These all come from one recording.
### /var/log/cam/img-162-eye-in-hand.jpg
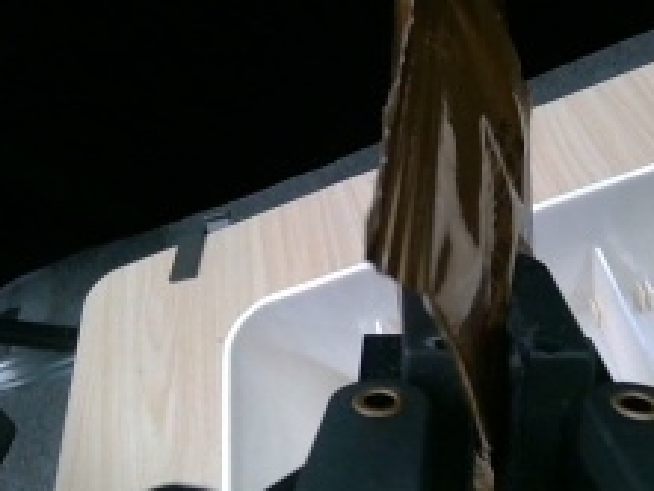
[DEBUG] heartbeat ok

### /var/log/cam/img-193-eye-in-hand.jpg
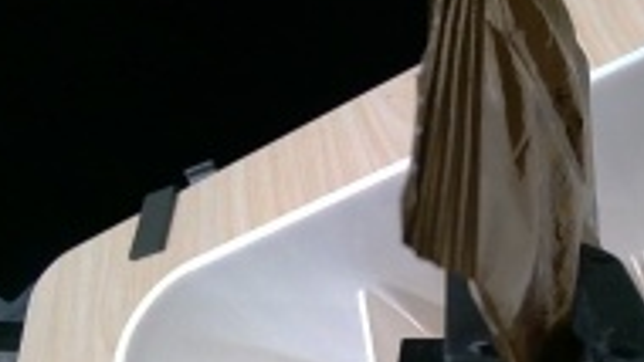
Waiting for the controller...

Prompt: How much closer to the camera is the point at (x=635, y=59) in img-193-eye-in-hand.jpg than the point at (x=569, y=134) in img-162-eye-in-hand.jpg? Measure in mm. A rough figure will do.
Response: 234

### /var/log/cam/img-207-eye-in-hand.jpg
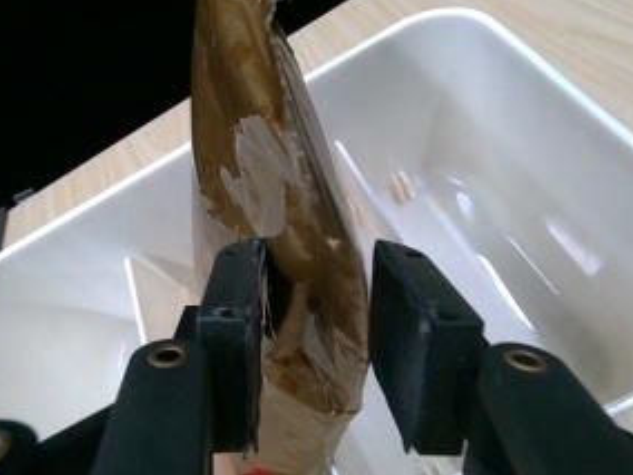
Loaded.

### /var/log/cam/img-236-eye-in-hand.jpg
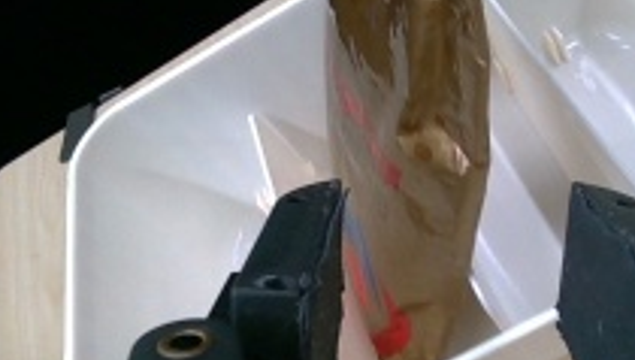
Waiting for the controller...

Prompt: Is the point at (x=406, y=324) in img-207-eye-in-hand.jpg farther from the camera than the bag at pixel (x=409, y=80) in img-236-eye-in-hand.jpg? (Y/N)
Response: N

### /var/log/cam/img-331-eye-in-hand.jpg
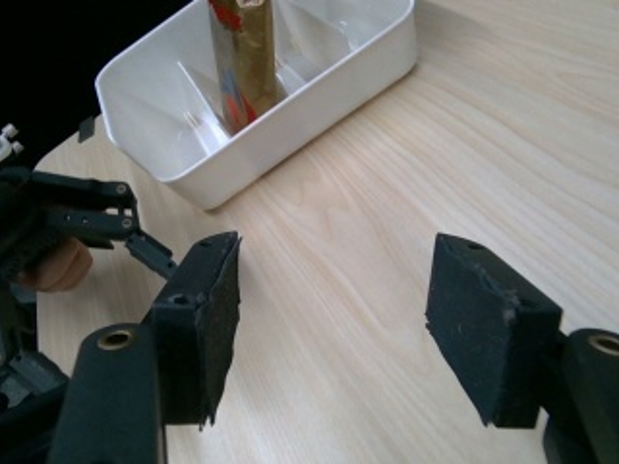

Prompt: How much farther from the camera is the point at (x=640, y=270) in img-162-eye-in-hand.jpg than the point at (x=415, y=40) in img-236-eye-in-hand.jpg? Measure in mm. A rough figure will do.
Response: 160

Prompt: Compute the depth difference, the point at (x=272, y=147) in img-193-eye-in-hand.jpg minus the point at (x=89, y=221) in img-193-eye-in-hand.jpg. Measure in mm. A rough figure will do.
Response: -903

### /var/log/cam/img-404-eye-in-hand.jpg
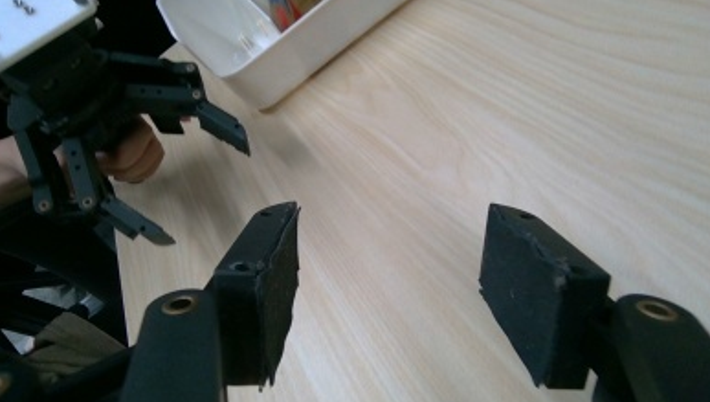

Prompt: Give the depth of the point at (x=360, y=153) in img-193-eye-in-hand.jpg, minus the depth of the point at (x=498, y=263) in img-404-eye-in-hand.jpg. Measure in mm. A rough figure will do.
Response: 269

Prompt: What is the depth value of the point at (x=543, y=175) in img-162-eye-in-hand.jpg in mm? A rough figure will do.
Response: 400

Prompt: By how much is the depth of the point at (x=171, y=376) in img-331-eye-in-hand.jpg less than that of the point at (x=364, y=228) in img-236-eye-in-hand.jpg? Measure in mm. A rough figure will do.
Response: 129

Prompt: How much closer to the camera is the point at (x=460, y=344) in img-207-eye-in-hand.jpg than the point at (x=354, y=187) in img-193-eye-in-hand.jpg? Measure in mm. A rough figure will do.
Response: 130

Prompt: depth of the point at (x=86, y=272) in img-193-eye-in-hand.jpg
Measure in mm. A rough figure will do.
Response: 425

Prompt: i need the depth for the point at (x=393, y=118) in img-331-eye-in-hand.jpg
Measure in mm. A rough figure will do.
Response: 312

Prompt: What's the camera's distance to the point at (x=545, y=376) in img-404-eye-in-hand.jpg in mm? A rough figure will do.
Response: 75

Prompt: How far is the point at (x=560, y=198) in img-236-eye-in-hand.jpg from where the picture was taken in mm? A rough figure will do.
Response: 250

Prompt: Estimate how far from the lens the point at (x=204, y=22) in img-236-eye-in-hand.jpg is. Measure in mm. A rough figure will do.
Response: 1073

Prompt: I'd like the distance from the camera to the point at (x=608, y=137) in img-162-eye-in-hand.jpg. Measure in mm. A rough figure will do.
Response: 398

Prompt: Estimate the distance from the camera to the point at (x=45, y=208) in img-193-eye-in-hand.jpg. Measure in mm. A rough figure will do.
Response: 1285

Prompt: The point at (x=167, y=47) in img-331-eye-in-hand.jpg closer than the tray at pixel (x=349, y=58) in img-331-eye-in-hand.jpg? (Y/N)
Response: N

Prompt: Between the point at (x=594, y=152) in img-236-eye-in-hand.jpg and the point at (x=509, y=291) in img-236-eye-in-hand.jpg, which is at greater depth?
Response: point at (x=509, y=291) in img-236-eye-in-hand.jpg

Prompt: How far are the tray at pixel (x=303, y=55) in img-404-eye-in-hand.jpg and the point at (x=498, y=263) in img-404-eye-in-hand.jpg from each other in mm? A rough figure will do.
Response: 281

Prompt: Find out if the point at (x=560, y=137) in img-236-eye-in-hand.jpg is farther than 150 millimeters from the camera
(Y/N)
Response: Y

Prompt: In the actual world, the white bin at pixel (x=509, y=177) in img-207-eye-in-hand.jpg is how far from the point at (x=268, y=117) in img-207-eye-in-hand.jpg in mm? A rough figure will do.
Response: 156

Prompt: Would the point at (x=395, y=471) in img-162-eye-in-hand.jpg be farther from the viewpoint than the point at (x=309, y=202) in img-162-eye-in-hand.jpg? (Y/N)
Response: N

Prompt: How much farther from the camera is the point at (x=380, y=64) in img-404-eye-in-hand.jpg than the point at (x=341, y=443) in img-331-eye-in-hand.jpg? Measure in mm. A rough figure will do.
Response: 117

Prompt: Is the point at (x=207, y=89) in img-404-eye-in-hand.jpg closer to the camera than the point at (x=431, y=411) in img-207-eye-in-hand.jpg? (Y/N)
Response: N

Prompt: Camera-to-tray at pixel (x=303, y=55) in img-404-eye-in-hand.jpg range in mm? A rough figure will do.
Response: 328

